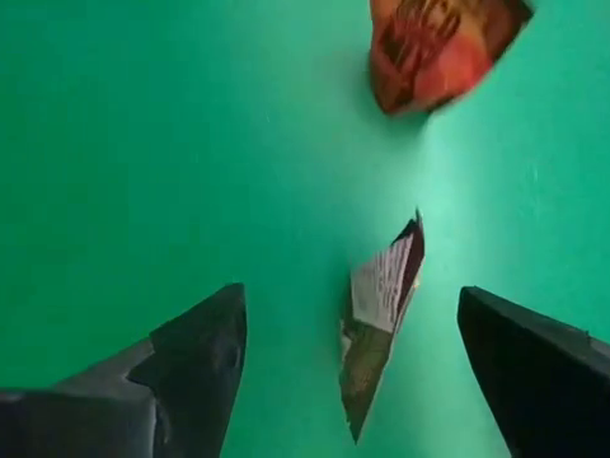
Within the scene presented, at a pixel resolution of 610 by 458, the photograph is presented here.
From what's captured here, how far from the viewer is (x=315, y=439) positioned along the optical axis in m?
0.248

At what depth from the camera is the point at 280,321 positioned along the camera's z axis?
25.3 cm

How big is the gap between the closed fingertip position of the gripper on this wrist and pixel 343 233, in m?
0.145

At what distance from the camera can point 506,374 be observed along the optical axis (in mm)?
82

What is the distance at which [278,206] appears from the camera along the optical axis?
256 millimetres

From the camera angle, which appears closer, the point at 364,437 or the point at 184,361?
the point at 184,361

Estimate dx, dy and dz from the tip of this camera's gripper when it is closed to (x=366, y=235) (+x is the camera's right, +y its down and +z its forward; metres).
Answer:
(0.024, -0.015, 0.142)

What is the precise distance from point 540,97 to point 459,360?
167mm

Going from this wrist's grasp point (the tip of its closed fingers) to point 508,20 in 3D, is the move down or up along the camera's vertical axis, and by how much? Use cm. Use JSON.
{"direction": "up", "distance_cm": 9.5}

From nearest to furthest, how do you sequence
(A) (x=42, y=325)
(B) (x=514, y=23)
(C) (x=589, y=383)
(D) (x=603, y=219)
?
1. (C) (x=589, y=383)
2. (B) (x=514, y=23)
3. (D) (x=603, y=219)
4. (A) (x=42, y=325)

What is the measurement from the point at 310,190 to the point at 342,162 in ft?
0.086

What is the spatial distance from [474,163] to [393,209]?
5.7cm

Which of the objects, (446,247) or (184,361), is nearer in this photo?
(184,361)

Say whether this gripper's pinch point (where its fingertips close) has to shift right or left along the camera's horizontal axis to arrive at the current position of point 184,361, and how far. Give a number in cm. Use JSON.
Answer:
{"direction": "left", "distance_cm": 3.3}

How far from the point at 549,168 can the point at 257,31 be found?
0.655ft

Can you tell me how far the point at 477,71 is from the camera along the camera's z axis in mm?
181

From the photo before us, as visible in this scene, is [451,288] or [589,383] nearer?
[589,383]

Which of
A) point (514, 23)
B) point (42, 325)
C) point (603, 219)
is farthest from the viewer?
point (42, 325)

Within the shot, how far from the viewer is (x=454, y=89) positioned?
19.9cm

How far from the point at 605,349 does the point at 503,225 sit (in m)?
0.190

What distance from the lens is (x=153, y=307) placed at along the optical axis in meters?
0.260

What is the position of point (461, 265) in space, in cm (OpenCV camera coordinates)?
(9.4, 2.2, 24.5)

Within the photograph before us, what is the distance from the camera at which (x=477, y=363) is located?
9.3cm

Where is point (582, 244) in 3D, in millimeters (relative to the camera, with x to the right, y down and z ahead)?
(166, 9, 240)

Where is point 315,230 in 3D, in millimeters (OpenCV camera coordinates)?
(7, 1, 253)

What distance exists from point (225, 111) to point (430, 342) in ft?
0.624

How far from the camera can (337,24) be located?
0.846ft
